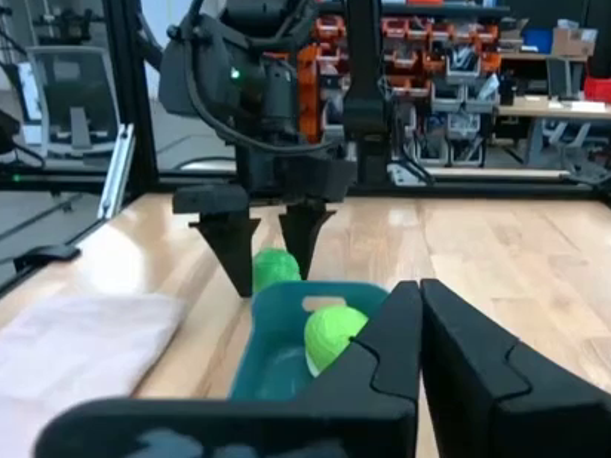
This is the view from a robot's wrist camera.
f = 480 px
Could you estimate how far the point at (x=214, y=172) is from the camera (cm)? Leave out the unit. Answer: 81.7
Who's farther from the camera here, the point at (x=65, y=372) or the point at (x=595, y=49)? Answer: point at (x=595, y=49)
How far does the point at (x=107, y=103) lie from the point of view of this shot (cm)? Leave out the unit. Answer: 328.3
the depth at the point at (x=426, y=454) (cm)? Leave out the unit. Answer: 28.7
